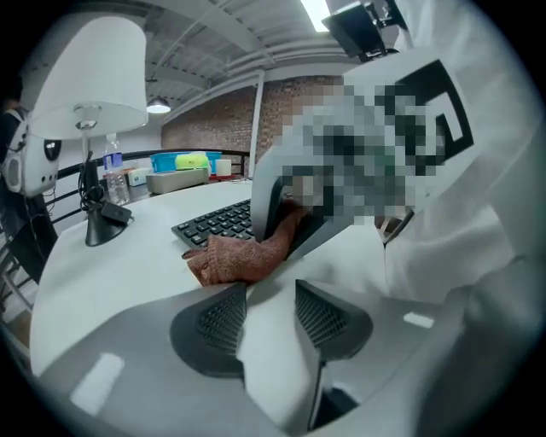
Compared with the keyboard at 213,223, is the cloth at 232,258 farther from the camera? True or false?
False.

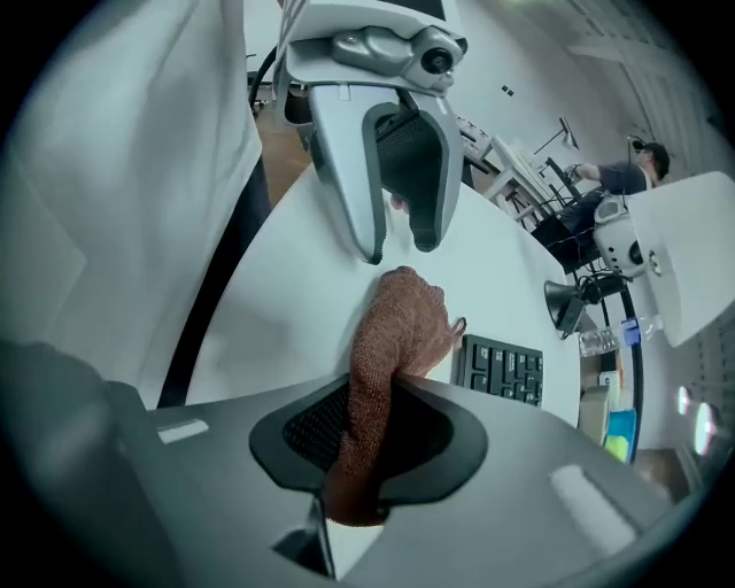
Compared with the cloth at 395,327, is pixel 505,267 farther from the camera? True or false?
True.

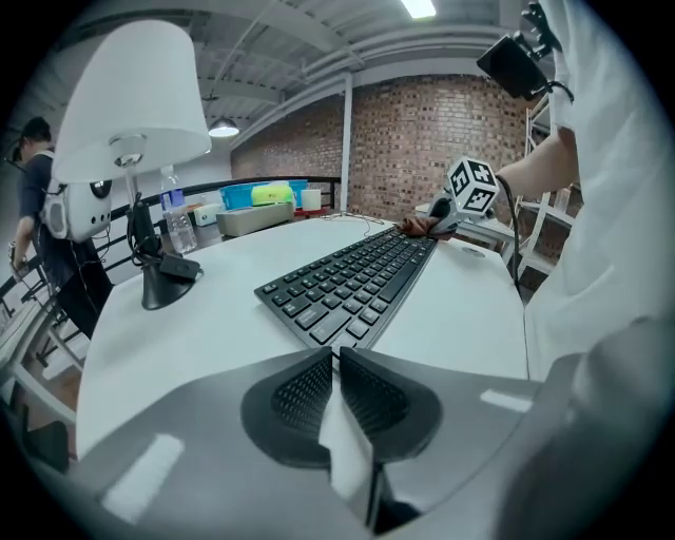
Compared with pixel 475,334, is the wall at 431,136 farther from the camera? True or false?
True.

